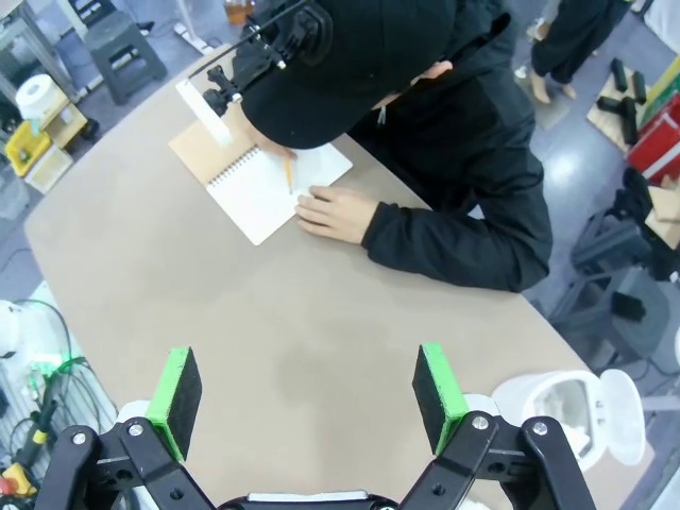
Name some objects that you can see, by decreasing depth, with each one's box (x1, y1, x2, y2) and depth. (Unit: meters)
- yellow plastic container: [5, 121, 51, 177]; 1.496 m
- gray plastic stool: [84, 11, 167, 105]; 1.441 m
- white paper roll: [16, 74, 61, 120]; 1.285 m
- gray plastic stool: [572, 210, 651, 274]; 1.247 m
- gray plastic stool: [549, 268, 680, 372]; 1.154 m
- cardboard piece: [645, 187, 680, 250]; 1.011 m
- cardboard piece: [169, 105, 254, 186]; 0.642 m
- spiral notebook: [206, 144, 352, 245]; 0.616 m
- white trash bin: [492, 370, 646, 472]; 0.385 m
- black cap: [242, 0, 457, 149]; 0.307 m

